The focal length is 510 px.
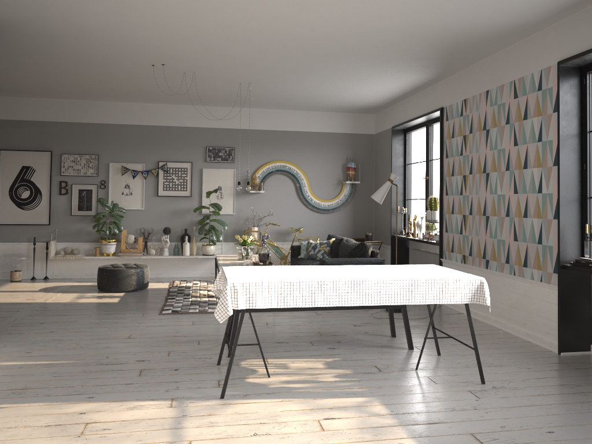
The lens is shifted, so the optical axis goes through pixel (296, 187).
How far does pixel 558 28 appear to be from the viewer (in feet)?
15.4

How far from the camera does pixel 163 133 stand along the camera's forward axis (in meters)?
8.90

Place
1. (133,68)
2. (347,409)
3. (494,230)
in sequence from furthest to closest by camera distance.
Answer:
(133,68) → (494,230) → (347,409)

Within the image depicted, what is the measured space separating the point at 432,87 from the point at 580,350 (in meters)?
3.97

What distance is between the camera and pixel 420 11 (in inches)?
176

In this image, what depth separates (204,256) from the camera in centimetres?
867

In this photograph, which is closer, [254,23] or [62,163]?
[254,23]

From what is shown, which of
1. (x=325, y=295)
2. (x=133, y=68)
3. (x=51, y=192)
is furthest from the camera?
(x=51, y=192)

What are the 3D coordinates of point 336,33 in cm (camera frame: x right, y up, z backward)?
(41, 152, -509)

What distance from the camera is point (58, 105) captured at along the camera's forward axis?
8602 millimetres

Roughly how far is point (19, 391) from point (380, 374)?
2.58 metres

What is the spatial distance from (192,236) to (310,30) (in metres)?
5.01

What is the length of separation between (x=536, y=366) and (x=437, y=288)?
131cm

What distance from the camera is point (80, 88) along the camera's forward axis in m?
7.76

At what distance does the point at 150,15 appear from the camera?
465cm

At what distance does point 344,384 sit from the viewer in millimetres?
3712

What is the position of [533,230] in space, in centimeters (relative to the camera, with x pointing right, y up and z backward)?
(231, -42, -498)

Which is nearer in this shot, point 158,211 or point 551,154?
point 551,154

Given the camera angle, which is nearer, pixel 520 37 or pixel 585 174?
pixel 585 174

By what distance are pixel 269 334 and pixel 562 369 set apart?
8.53 feet

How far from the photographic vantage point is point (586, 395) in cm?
356

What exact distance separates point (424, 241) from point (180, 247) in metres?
4.16

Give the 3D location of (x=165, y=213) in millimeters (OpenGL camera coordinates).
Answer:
(-2270, -451, -8867)
